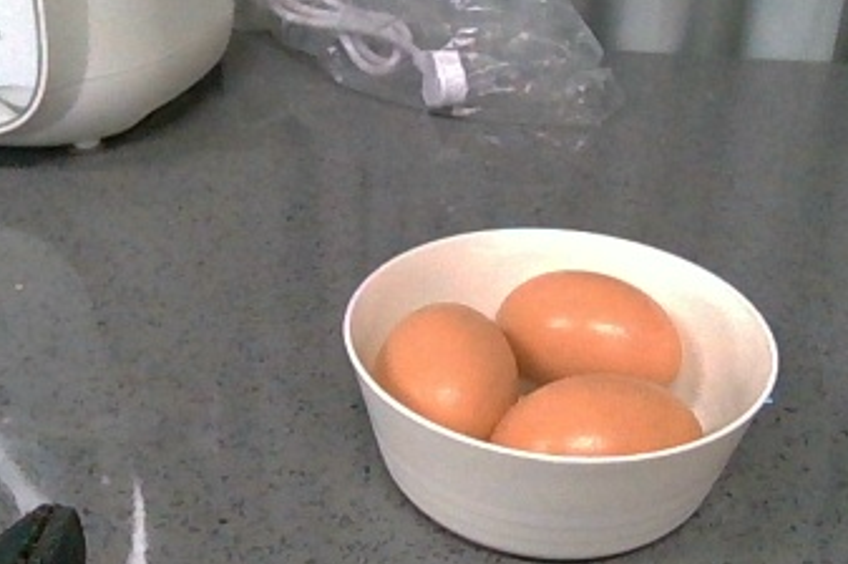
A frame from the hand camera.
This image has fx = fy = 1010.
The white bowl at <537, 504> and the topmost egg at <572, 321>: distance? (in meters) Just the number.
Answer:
0.072
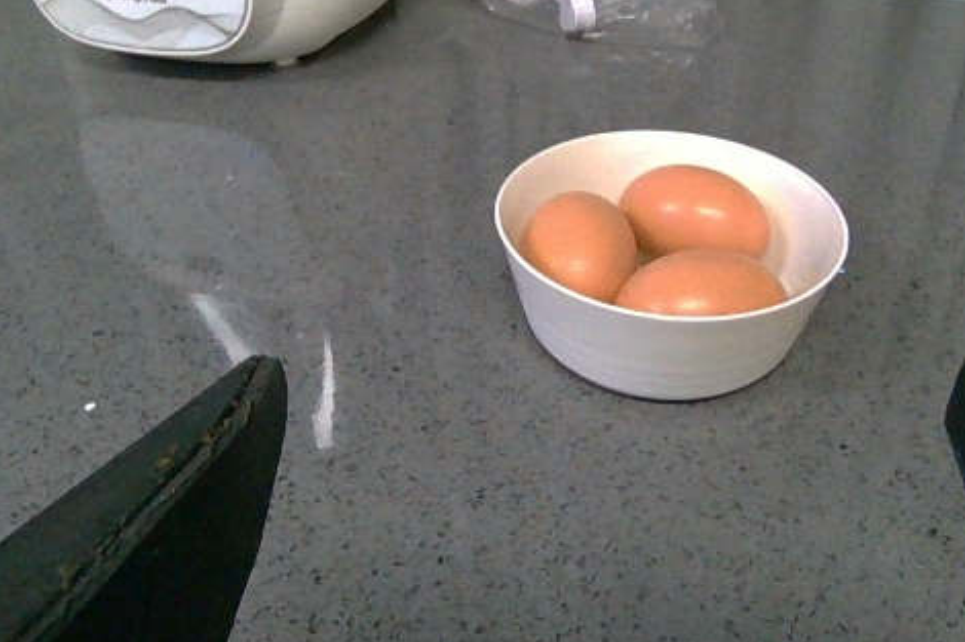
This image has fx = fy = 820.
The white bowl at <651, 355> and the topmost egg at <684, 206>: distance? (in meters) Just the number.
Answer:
0.072
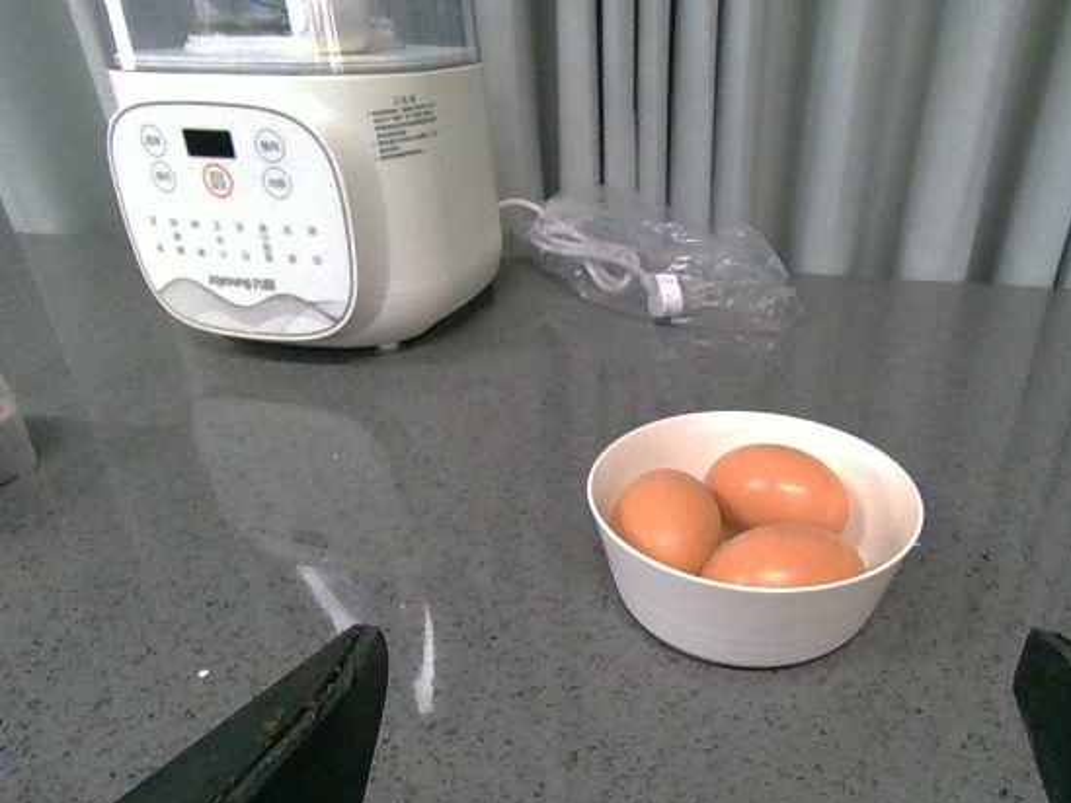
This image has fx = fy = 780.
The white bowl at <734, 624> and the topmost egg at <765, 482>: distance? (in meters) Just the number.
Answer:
0.072
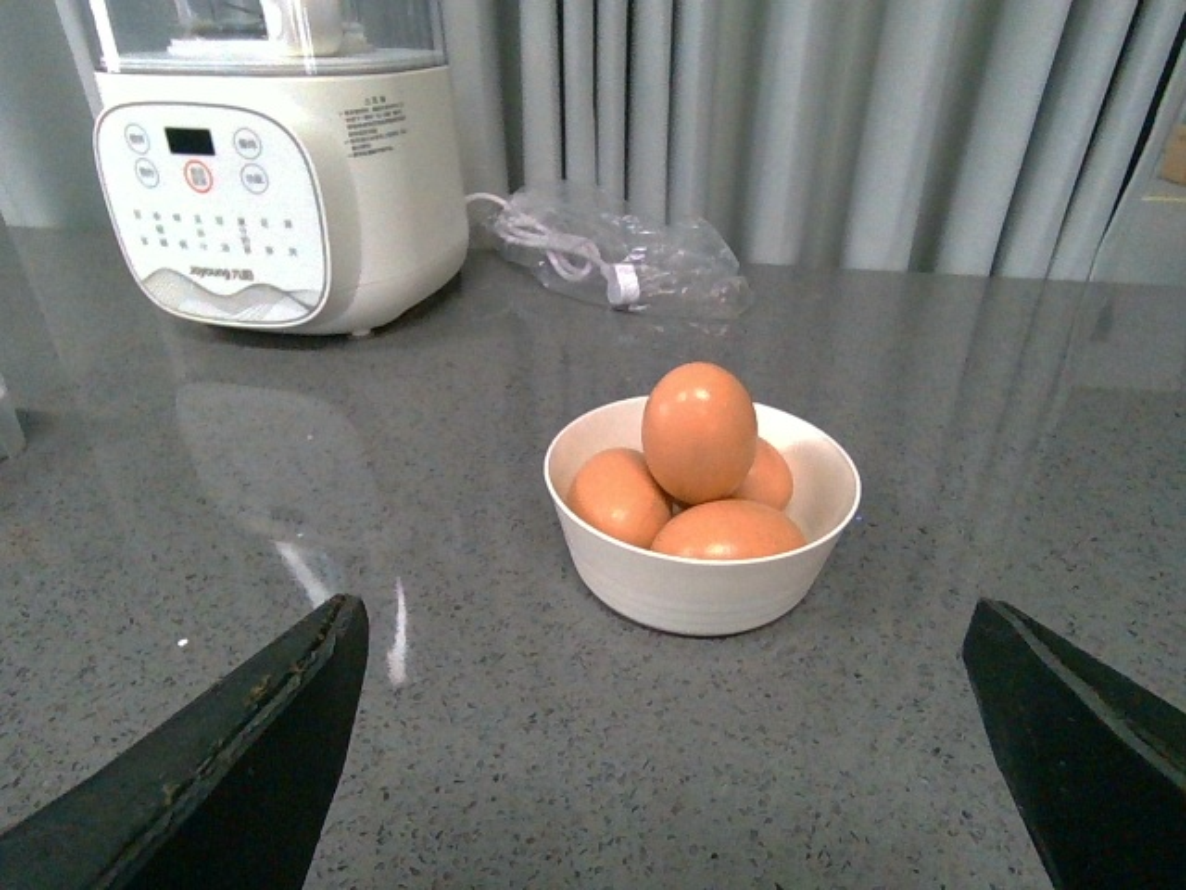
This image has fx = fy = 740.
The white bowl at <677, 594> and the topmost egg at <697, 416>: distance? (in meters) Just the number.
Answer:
0.060
